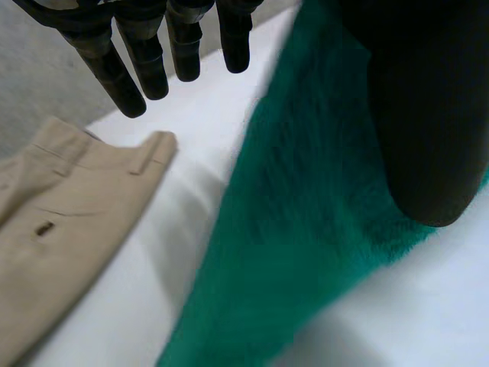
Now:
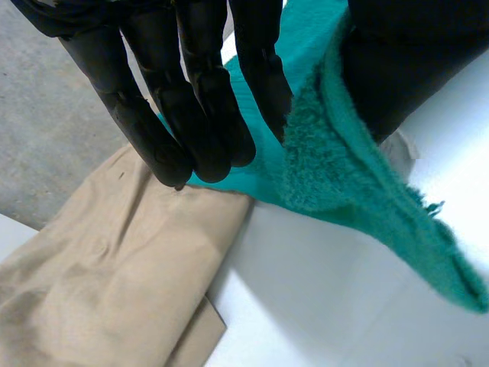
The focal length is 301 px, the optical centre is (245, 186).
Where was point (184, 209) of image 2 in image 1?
[25, 264]
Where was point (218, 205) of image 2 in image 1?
[59, 272]
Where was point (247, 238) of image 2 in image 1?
[69, 322]
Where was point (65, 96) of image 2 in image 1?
out of view
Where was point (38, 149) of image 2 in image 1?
out of view
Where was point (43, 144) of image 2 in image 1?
out of view
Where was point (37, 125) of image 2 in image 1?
out of view
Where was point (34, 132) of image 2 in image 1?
out of view
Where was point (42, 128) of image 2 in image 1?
out of view
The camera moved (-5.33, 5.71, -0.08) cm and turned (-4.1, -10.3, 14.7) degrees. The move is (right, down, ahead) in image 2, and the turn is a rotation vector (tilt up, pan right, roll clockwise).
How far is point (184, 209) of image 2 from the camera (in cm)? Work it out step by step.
Same point in image 1: (25, 264)
Lens distortion: small
With the camera's turn undone = (25, 264) rotated by (4.1, 10.3, -14.7) degrees = (122, 276)
Shift in y = 276 - 209 = 67 px
Pixels from centre = 276 - 186 = 90 px
Depth = (focal length * move down - pixels from centre * move ahead) / shift = (301 * 5.71 - 90 * (-0.08)) / 67 = (1718.71 - (-7.2)) / 67 = 1725.91 / 67 = 25.8 cm
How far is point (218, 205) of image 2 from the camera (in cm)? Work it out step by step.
Same point in image 1: (59, 272)
Lens distortion: small
With the camera's turn undone = (59, 272) rotated by (4.1, 10.3, -14.7) degrees = (151, 277)
Shift in y = 277 - 205 = 72 px
Pixels from centre = 277 - 186 = 91 px
Depth = (focal length * move down - pixels from centre * move ahead) / shift = (301 * 5.71 - 91 * (-0.08)) / 72 = (1718.71 - (-7.28)) / 72 = 1725.99 / 72 = 24.0 cm
